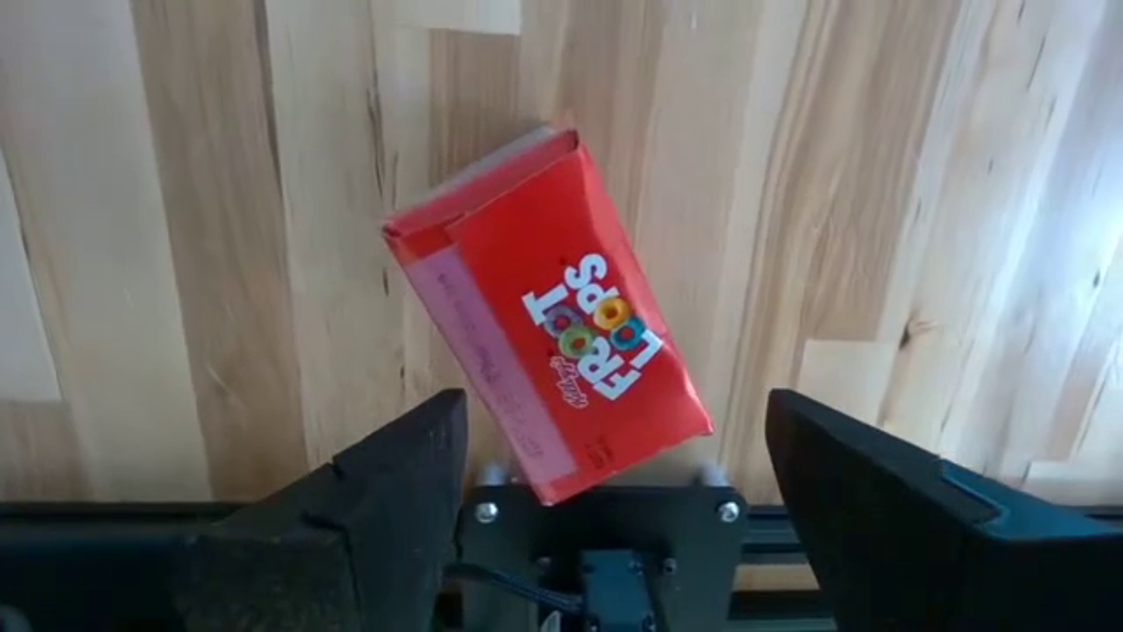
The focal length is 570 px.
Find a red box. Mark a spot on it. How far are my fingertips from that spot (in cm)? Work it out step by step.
Where the fingertips would meet: pixel (627, 415), depth ≈ 10.9 cm
Red box: pixel (548, 316), depth ≈ 11.1 cm
Forward = object depth - fingertip depth = 11.1 - 10.9 = 0.2 cm
Right of the fingertips ≈ -1.5 cm
Down from the fingertips ≈ -1.9 cm
Total distance = √(forward² + right² + down²) = √(0.2² + (-1.5)² + (-1.9)²) = 2.4 cm
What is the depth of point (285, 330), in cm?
23.3
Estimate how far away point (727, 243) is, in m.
0.236
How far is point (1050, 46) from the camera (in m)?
0.221
